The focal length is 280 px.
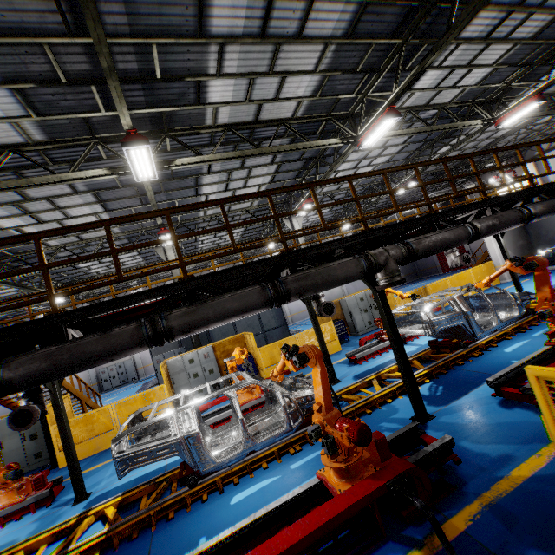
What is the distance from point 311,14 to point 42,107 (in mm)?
6499

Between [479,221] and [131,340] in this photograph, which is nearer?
[131,340]

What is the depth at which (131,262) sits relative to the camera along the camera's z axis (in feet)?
66.7

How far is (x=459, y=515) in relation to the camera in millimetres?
3574

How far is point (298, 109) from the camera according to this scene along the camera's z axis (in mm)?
9219

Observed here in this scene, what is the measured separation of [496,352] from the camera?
7914mm

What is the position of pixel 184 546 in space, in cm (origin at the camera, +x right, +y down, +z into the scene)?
(-152, 438, 452)

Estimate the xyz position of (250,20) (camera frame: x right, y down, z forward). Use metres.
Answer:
(-0.58, -5.49, 5.92)

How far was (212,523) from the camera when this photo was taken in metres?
4.83

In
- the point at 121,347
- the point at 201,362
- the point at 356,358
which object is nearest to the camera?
the point at 121,347

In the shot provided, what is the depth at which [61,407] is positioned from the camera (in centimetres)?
726

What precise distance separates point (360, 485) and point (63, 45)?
356 inches

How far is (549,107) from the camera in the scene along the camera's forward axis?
54.0 ft

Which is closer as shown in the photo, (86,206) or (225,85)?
(225,85)

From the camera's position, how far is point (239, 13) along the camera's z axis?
5.72m

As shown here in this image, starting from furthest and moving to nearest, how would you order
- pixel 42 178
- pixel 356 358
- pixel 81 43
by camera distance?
pixel 356 358
pixel 42 178
pixel 81 43

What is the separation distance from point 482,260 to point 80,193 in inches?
1273

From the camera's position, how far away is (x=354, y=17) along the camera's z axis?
6.64 meters

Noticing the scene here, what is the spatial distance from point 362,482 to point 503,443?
2615 millimetres

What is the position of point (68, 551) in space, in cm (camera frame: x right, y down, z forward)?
(-372, 489, 495)

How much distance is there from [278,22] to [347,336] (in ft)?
43.1

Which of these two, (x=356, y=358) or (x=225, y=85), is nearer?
(x=225, y=85)

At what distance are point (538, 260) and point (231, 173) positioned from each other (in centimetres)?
1061
